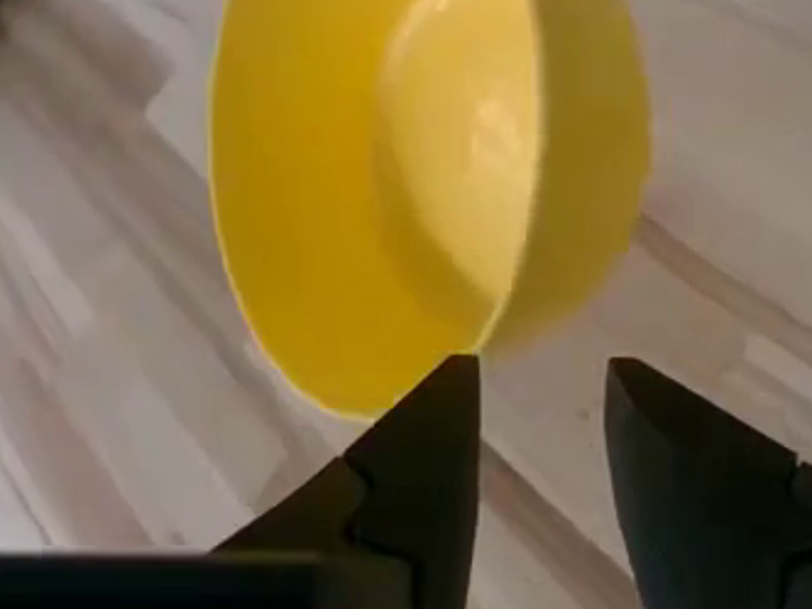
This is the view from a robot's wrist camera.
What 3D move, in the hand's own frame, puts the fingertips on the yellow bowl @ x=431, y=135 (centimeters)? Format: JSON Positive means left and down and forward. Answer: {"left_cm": 2.2, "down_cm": -1.9, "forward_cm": 10.2}
